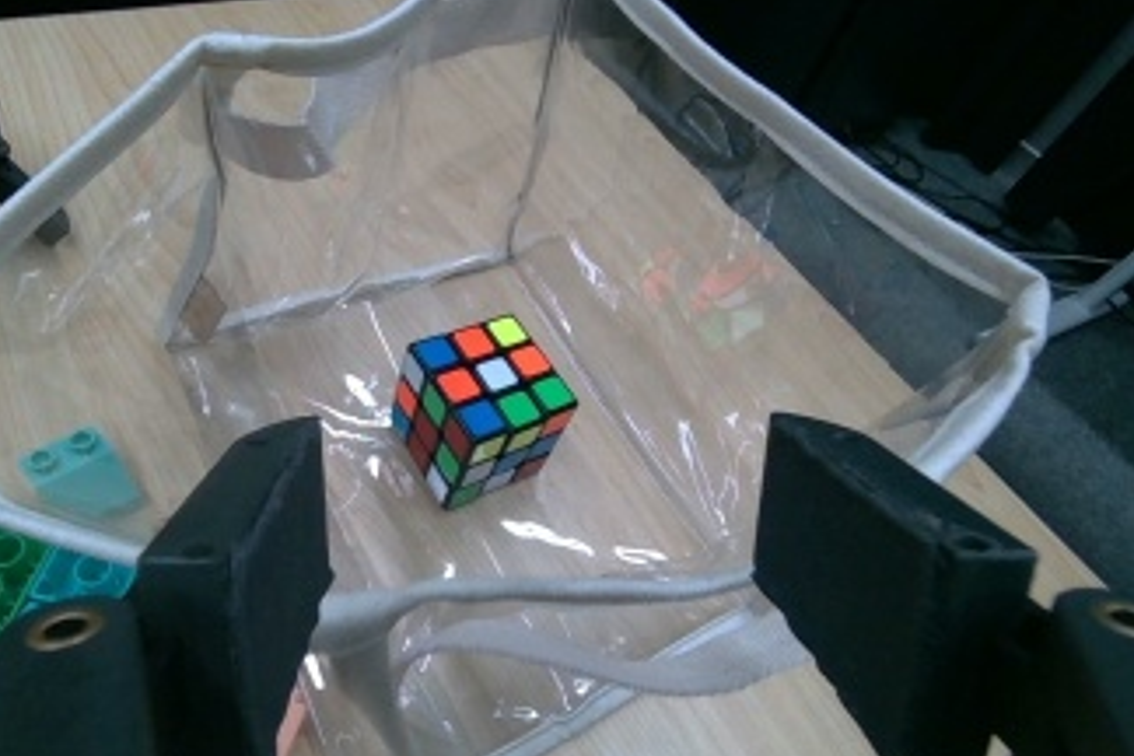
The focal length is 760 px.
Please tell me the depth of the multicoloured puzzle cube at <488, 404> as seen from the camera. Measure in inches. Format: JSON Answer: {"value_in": 12.4}
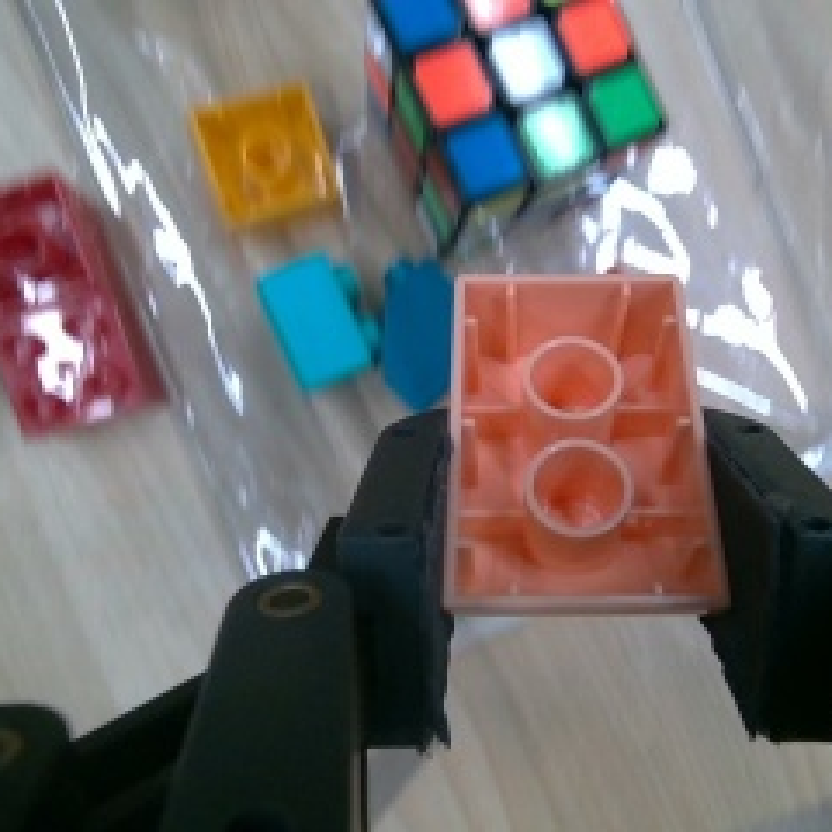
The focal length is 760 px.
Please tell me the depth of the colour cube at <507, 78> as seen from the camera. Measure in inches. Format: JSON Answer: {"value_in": 6.9}
